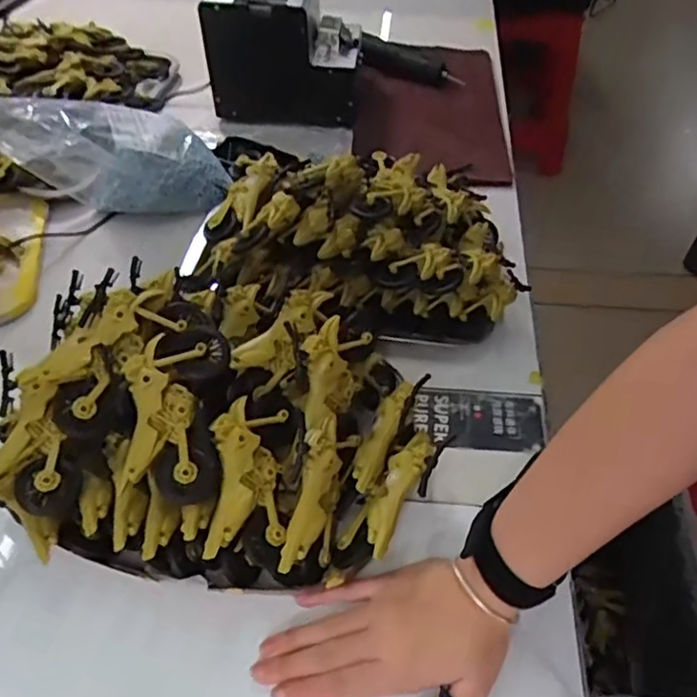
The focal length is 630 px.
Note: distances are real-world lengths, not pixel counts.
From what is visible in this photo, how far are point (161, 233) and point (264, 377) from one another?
12.12 inches

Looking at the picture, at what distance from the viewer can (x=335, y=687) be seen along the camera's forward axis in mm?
381

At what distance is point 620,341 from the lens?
5.481ft

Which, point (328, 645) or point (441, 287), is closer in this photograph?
point (328, 645)

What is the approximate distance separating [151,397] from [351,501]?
0.16m

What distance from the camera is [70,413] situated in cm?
42.2

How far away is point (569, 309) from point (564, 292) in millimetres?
47

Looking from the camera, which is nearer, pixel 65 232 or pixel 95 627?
pixel 95 627

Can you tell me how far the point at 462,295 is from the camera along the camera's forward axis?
22.57 inches

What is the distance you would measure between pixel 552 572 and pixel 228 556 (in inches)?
8.18

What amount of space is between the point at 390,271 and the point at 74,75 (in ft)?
1.53

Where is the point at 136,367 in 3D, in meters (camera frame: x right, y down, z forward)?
(-0.139, 0.013, 0.422)

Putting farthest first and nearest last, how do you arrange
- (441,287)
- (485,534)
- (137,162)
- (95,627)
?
(137,162) > (441,287) > (95,627) > (485,534)

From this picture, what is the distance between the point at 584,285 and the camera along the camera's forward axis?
65.19 inches

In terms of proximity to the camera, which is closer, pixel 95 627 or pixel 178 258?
pixel 95 627

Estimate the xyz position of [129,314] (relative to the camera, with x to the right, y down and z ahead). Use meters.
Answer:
(-0.148, -0.022, 0.439)

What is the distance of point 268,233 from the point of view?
1.841 ft

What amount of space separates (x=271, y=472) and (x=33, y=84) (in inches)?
22.62

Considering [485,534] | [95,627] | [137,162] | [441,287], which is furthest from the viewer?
[137,162]

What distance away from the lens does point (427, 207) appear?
57.0 cm

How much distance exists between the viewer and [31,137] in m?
0.59

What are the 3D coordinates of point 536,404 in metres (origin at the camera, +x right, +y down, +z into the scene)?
(0.163, 0.049, 0.537)

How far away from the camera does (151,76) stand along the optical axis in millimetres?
863
